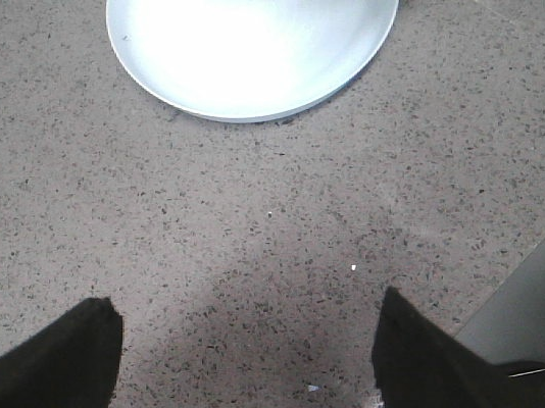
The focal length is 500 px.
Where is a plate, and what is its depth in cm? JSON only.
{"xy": [225, 60], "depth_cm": 32.0}
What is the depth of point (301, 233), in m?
0.277
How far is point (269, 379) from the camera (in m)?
0.251
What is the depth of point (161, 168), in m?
0.301
